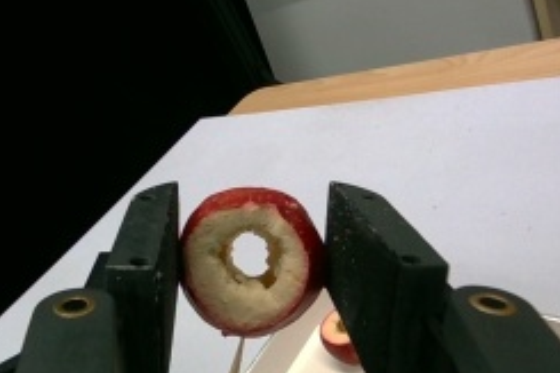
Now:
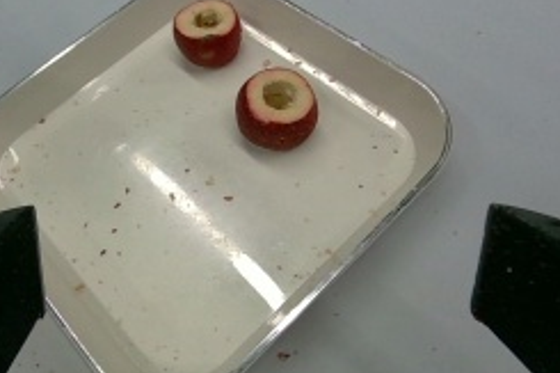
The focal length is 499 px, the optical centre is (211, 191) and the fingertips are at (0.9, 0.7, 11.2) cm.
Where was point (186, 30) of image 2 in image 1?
[332, 338]
